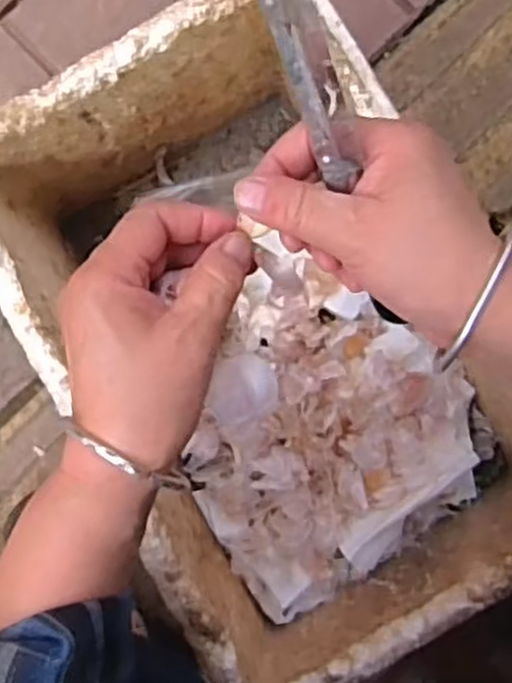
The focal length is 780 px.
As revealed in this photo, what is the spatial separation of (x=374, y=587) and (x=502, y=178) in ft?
1.388

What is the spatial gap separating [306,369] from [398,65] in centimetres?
34.1

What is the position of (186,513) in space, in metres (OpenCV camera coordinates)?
(-0.056, 0.139, 0.634)

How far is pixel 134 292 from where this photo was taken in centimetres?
30.9

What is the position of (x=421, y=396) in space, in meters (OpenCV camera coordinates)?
(0.142, 0.047, 0.667)

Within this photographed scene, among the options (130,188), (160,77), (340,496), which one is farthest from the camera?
(130,188)

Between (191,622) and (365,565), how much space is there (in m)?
0.172

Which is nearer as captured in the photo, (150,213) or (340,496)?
(150,213)

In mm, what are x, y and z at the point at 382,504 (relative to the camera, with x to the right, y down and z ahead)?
(109, 139, 664)

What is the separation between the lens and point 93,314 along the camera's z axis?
0.996 feet

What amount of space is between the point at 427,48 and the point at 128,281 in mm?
603

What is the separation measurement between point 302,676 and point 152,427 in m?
0.330

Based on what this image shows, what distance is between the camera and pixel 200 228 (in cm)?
33.5

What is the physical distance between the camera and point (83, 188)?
28.53 inches

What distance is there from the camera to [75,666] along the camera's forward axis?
0.975 ft

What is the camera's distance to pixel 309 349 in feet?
2.256

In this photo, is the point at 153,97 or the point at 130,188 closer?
the point at 153,97

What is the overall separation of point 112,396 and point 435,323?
128mm

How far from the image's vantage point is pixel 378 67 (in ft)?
2.626

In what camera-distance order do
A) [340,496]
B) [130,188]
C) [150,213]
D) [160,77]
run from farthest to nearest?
[130,188] → [340,496] → [160,77] → [150,213]

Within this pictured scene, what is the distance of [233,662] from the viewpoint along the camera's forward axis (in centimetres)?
55.4

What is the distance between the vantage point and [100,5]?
32.01 inches

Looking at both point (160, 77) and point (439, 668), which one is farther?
point (439, 668)
